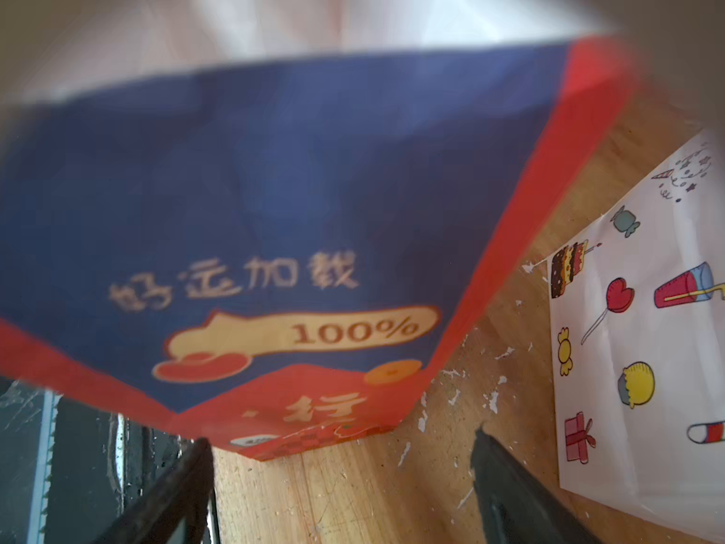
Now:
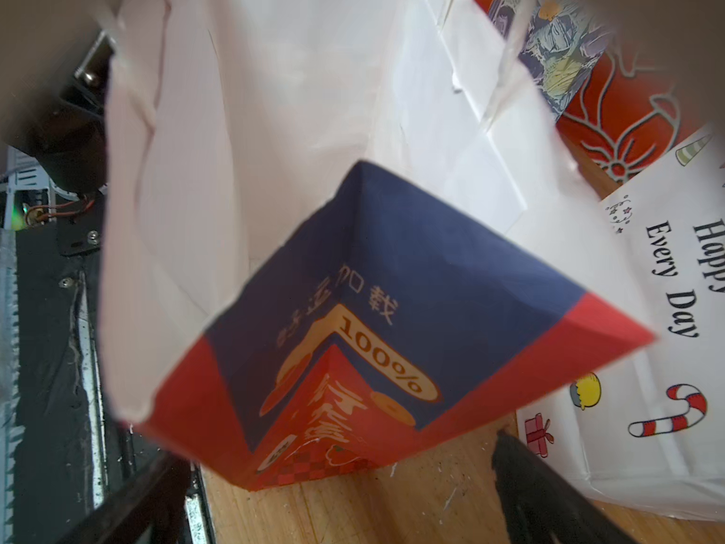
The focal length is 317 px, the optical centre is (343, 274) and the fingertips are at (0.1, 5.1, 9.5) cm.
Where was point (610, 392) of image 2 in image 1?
[665, 386]
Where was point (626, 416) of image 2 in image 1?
[685, 416]
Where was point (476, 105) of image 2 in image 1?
out of view
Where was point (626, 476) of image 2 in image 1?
[683, 493]
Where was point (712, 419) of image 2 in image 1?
out of view
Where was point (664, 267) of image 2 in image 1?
out of view
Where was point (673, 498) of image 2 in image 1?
out of view
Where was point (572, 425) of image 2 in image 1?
[618, 426]
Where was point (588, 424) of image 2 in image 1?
[638, 426]
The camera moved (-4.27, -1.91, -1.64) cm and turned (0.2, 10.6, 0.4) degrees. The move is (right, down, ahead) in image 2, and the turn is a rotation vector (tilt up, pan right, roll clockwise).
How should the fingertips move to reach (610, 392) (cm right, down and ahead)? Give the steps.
Same point in image 1: (665, 386)
Lens distortion: small
With the camera's turn undone = (665, 386) rotated by (-0.2, -10.6, -0.4) degrees = (565, 369)
Parallax in x = 565 − 610 = -45 px
Pixels from centre = 565 − 343 = 222 px
Depth = (focal length × move right − pixels from centre × move ahead) / parallax = (317 × (-4.27) − 222 × (-1.64)) / (-45) = (-1353.59 − (-364.08)) / (-45) = -989.51 / (-45) = 22.0 cm
Right of the camera ≈ 18.6 cm
Down from the camera ≈ 7.7 cm
Offset = (right, down, depth) − fingertips = (18.6, 7.7, 22.0) − (0.1, 5.1, 9.5) = (18.5, 2.6, 12.5) cm
Would closing now pinch that exact spot? no
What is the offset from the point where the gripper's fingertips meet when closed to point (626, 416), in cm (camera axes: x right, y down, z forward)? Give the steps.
Same point in image 1: (685, 416)
Lens distortion: small
With the camera's turn undone = (685, 416) rotated by (-0.2, -10.6, -0.4) degrees = (579, 394)
Parallax in x = 579 − 626 = -47 px
Pixels from centre = 579 − 343 = 236 px
Depth = (focal length × move right − pixels from centre × move ahead) / parallax = (317 × (-4.27) − 236 × (-1.64)) / (-47) = (-1353.59 − (-387.04)) / (-47) = -966.55 / (-47) = 20.6 cm
Right of the camera ≈ 18.5 cm
Down from the camera ≈ 8.6 cm
Offset = (right, down, depth) − fingertips = (18.5, 8.6, 20.6) − (0.1, 5.1, 9.5) = (18.4, 3.5, 11.1) cm
Would closing now pinch that exact spot? no
